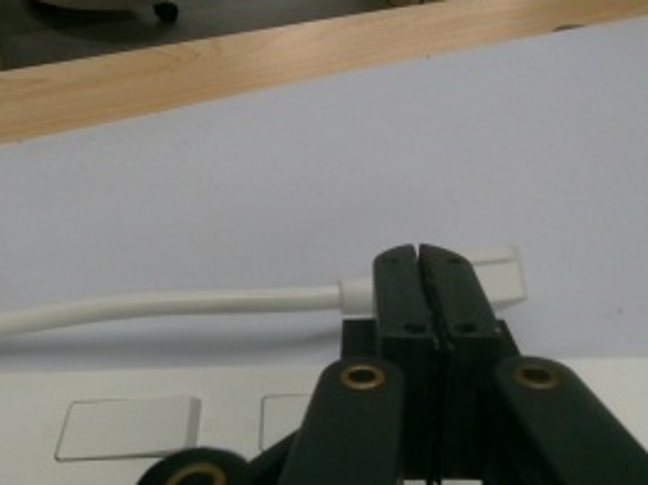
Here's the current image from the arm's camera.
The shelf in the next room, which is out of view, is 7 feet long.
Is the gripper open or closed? The gripper is closed, or very nearly so.
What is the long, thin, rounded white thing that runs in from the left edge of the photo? It is a white cable.
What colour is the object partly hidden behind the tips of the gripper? The object partly hidden behind the gripper tips is white.
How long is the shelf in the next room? The shelf in the next room is 7 feet long.
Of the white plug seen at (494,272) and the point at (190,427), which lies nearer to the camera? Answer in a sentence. Looking at the white plug seen at (494,272) and the point at (190,427), the camera sits closer to the point at (190,427).
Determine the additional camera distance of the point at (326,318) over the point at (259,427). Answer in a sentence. Along the optical axis, the point at (326,318) lies beyond the point at (259,427) by 5.1 centimetres.
